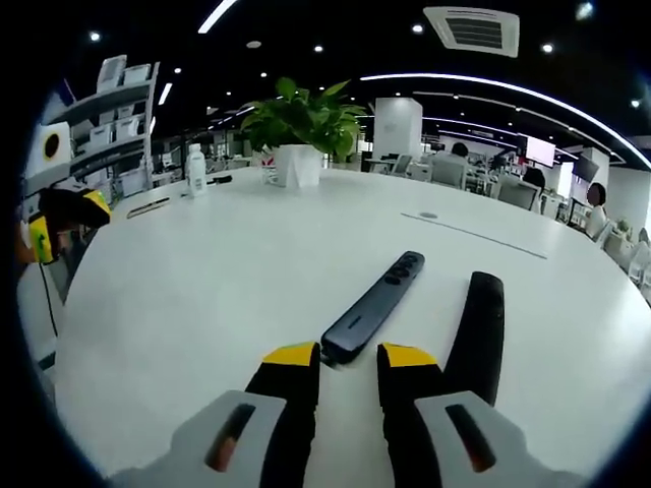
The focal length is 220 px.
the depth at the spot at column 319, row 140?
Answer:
508 millimetres
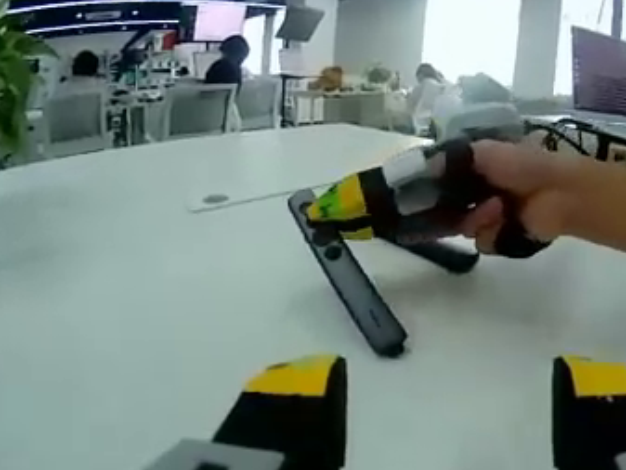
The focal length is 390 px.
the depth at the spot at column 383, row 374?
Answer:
231 millimetres
